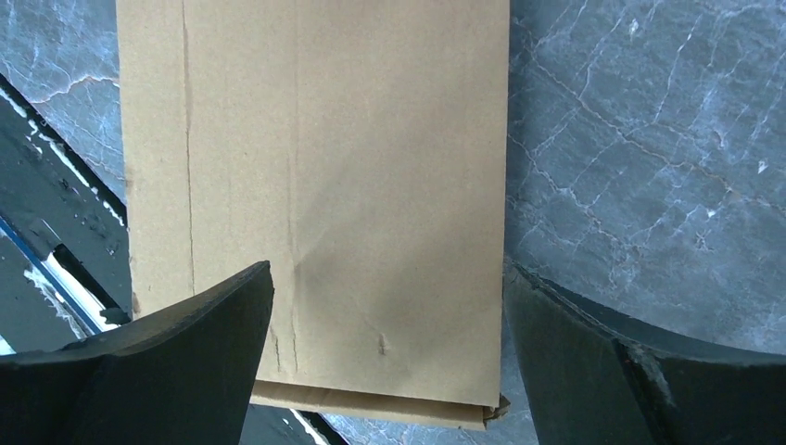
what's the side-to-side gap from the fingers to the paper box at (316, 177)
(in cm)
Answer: Approximately 2.8 centimetres left.
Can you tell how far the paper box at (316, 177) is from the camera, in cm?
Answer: Roughly 15.9 centimetres from the viewpoint.
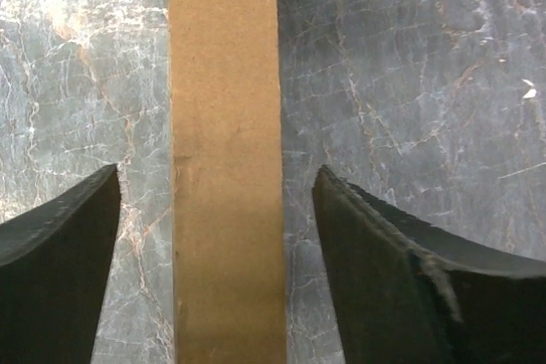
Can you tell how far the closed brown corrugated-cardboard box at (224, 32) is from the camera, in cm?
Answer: Roughly 11.6 centimetres from the viewpoint.
